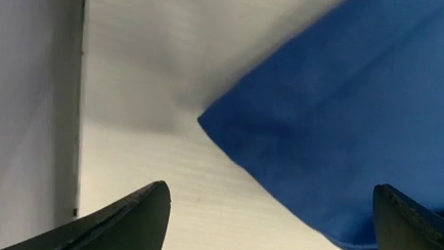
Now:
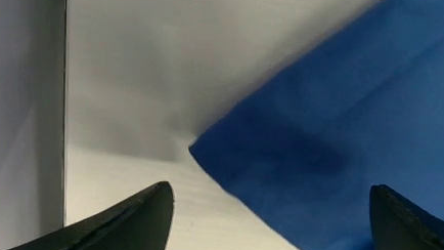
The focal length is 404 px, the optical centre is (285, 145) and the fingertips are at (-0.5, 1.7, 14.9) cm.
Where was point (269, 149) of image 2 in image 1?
[273, 121]
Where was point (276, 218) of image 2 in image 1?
[281, 191]
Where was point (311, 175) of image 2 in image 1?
[312, 148]
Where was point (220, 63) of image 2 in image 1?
[223, 42]
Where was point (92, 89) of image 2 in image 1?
[107, 68]
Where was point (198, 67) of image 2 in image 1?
[205, 43]
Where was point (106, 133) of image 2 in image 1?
[121, 109]
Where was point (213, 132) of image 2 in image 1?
[220, 105]
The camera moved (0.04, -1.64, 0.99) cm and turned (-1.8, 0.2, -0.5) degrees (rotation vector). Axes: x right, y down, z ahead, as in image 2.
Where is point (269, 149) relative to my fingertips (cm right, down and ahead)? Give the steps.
In image 1: (273, 121)
Lens distortion: small
With the camera's turn undone = (273, 121) rotated by (1.8, -0.2, 0.5) degrees = (272, 108)
Disparity in y = 108 - 149 = -41 px
Pixels from centre = 108 - 145 = -37 px
Depth = (focal length × move down - pixels from centre × move ahead) / disparity = (404 × (-1.64) - (-37) × 0.99) / (-41) = (-662.56 - (-36.63)) / (-41) = -625.93 / (-41) = 15.3 cm
Right of the camera = (x - centre x) × depth / focal length = (269 - 285) × 15.3 / 404 = -0.6 cm
Down from the camera = (y - centre y) × depth / focal length = (149 - 145) × 15.3 / 404 = 0.2 cm
From the fingertips = (right, down, depth) - fingertips = (-0.6, 0.2, 15.3) - (-0.5, 1.7, 14.9) = (-0.1, -1.5, 0.4) cm
Between the fingers? maybe
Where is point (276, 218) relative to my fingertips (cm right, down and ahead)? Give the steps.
In image 1: (281, 191)
Lens distortion: small
With the camera's turn undone = (281, 191) rotated by (1.8, -0.2, 0.5) degrees = (279, 178)
Disparity in y = 178 - 218 = -40 px
Pixels from centre = 178 - 145 = 33 px
Depth = (focal length × move down - pixels from centre × move ahead) / disparity = (404 × (-1.64) - 33 × 0.99) / (-40) = (-662.56 - 32.67) / (-40) = -695.23 / (-40) = 17.4 cm
Right of the camera = (x - centre x) × depth / focal length = (276 - 285) × 17.4 / 404 = -0.4 cm
Down from the camera = (y - centre y) × depth / focal length = (218 - 145) × 17.4 / 404 = 3.1 cm
From the fingertips = (right, down, depth) - fingertips = (-0.4, 3.1, 17.4) - (-0.5, 1.7, 14.9) = (0.1, 1.4, 2.5) cm
Between the fingers? no
